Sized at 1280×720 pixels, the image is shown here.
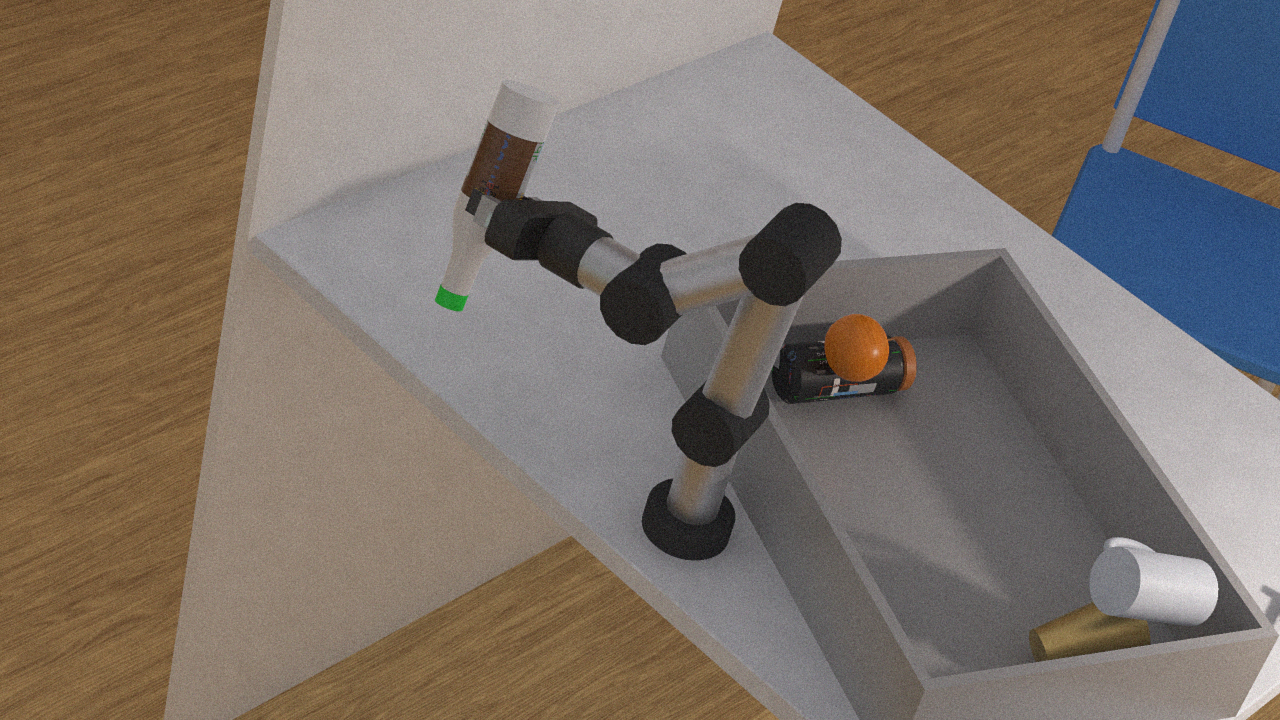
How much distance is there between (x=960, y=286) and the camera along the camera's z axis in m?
2.97

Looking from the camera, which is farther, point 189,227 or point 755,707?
point 189,227

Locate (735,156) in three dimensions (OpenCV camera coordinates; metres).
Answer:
(0.116, -0.248, 3.205)

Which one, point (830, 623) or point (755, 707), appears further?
point (755, 707)

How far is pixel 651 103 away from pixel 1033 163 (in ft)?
6.02

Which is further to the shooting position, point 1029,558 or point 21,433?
point 21,433

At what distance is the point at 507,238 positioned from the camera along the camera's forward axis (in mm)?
2501

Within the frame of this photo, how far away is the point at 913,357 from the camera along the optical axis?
9.454 feet

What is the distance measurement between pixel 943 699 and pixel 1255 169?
2.89 meters

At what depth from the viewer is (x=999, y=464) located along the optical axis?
2865 millimetres

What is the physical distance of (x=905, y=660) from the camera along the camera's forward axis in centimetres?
244.0

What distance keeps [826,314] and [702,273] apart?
1.627ft

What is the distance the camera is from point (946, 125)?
195.74 inches

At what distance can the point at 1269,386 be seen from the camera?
4.30 meters

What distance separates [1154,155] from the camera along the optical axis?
5050 mm

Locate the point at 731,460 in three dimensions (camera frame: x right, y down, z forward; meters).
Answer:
(0.090, 0.099, 2.595)

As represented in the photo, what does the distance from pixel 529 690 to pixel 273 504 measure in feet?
1.89
